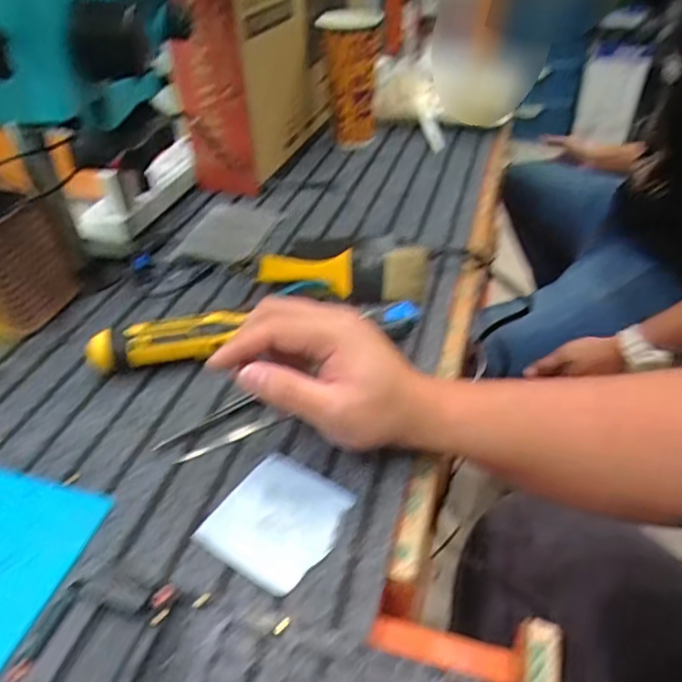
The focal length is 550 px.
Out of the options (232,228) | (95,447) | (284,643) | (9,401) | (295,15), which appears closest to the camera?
(284,643)

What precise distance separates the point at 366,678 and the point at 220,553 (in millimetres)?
115

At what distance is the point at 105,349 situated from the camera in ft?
1.519

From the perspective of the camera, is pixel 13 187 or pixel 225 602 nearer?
pixel 225 602

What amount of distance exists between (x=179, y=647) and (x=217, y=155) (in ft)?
1.804

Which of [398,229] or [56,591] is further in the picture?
[398,229]

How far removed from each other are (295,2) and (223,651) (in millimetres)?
774

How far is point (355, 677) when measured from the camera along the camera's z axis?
0.942ft

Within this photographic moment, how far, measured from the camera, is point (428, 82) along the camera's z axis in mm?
1052

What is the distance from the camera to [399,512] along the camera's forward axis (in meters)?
0.364

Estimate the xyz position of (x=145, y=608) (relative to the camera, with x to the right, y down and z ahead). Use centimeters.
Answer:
(-11.0, 15.1, 31.1)

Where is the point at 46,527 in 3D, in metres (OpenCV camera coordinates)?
(-0.192, 0.121, 0.359)

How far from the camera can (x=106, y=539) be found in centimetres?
35.3

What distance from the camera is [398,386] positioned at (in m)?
0.361

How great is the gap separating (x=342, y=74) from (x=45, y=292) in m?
0.528

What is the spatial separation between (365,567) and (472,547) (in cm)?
28.5

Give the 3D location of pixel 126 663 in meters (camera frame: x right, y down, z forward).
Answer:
(-0.113, 0.170, 0.292)

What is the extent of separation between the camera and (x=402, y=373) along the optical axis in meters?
0.371

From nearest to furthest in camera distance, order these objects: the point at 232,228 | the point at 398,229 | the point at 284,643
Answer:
the point at 284,643 → the point at 232,228 → the point at 398,229

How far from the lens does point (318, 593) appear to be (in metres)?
0.324

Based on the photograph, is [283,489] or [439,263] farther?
[439,263]

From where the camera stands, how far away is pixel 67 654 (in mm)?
295

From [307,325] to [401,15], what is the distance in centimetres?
161.2
